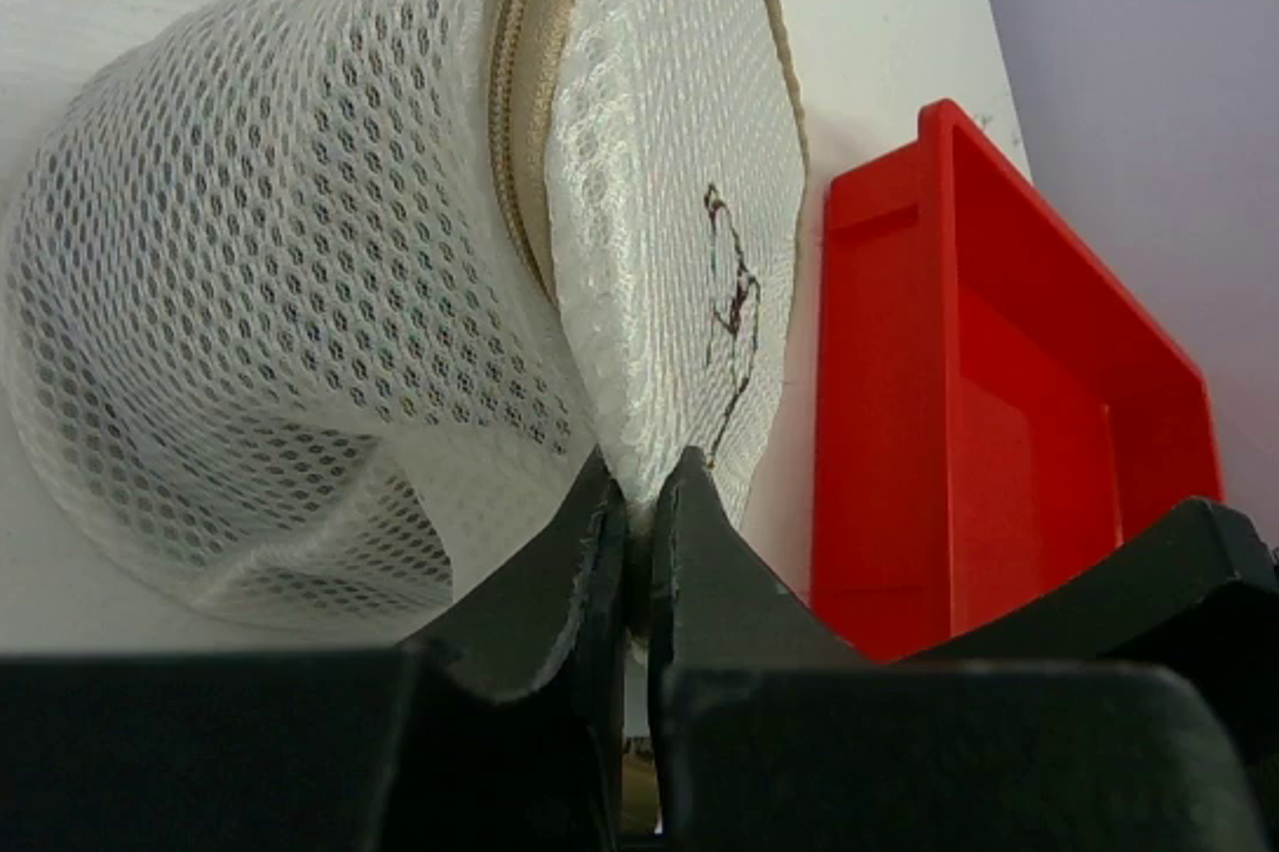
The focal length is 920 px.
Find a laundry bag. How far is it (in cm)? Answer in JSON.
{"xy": [423, 226], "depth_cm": 13.6}
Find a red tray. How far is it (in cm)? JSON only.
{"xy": [1012, 418], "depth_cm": 60.2}
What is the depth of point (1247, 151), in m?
0.692
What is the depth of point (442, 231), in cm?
13.4
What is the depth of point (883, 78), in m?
0.578
